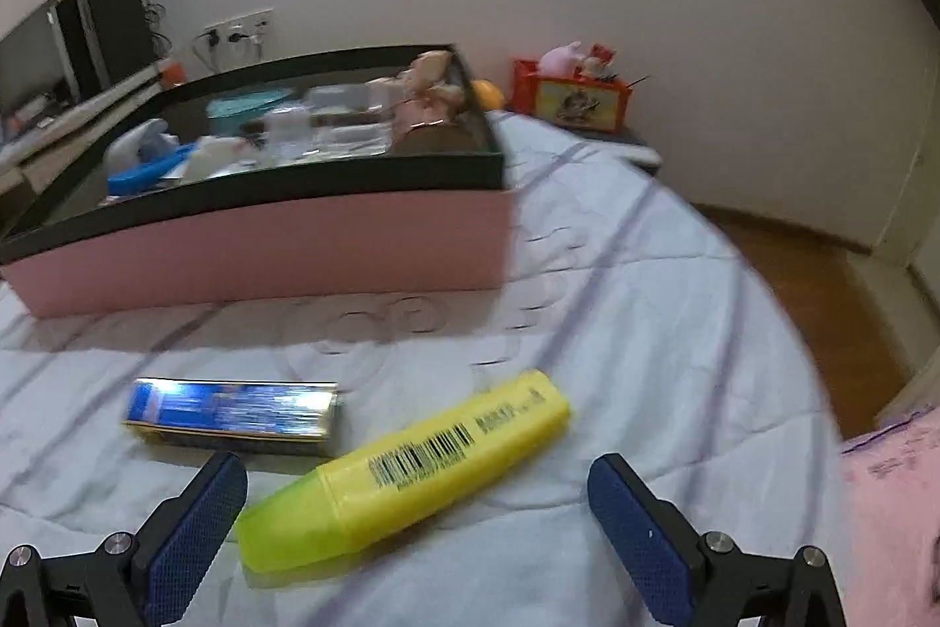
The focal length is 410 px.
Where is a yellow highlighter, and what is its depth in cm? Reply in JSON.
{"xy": [373, 492], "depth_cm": 10.0}
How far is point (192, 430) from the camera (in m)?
0.116
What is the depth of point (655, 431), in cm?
11.6
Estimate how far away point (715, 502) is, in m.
0.097
